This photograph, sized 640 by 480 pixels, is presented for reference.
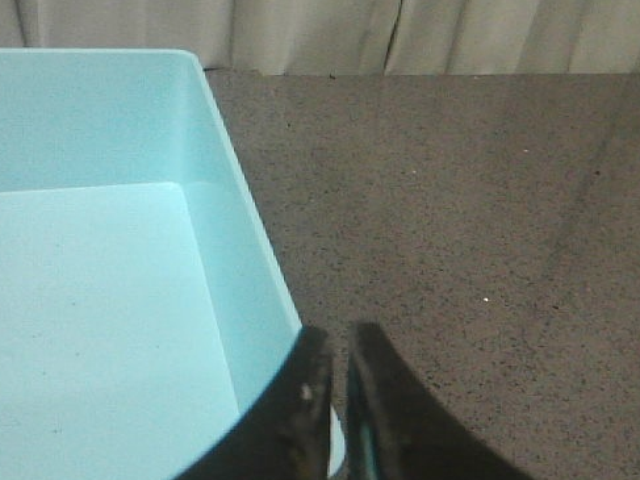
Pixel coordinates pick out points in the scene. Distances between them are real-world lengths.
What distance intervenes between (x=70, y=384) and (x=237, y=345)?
87mm

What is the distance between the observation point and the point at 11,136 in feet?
1.388

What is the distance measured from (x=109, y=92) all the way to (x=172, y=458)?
0.236 m

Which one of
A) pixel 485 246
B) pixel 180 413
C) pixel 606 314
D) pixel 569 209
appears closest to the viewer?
pixel 180 413

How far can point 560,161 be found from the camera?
1.974 feet

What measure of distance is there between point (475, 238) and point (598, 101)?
340mm

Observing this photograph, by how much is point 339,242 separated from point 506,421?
167mm

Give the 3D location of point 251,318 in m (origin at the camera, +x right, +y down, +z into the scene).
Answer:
(-0.032, 0.036, 0.302)

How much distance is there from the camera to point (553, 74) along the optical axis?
768 millimetres

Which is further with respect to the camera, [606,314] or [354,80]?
[354,80]

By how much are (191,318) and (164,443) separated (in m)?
0.082

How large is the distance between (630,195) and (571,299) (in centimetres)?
17.9

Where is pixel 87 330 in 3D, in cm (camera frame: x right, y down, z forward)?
(-12.9, 5.0, 36.7)

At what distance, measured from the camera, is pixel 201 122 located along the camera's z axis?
0.392m

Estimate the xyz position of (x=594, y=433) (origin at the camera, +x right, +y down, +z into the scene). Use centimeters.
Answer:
(15.1, 10.6, 35.8)

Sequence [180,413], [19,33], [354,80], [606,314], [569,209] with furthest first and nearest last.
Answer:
[354,80] → [19,33] → [569,209] → [606,314] → [180,413]

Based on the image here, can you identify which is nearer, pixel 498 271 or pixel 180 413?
pixel 180 413

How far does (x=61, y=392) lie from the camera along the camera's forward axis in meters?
0.335

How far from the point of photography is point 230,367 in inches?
13.93

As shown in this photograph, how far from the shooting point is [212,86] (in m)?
0.624

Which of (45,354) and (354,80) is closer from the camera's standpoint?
(45,354)

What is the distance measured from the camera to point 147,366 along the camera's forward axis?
35.4cm

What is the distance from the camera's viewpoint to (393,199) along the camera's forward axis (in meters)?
0.514
